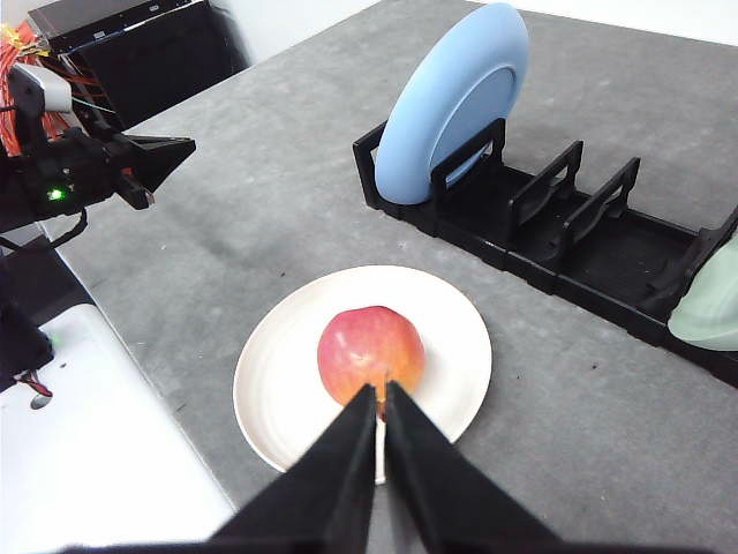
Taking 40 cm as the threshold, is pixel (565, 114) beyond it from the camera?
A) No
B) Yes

B) Yes

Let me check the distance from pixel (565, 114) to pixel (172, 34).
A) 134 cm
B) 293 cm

A) 134 cm

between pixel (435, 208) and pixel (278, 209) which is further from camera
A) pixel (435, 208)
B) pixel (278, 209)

B) pixel (278, 209)

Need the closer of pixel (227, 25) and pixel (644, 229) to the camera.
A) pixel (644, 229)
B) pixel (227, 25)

A) pixel (644, 229)

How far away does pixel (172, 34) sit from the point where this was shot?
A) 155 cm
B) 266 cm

A) 155 cm

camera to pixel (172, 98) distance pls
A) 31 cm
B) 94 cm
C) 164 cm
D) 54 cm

C) 164 cm

